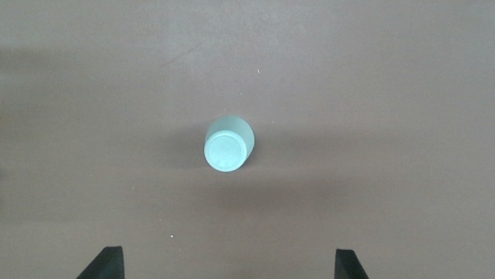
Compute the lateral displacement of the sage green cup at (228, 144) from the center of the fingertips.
Left 2.3 cm
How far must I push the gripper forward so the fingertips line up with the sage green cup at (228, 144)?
31.1 cm
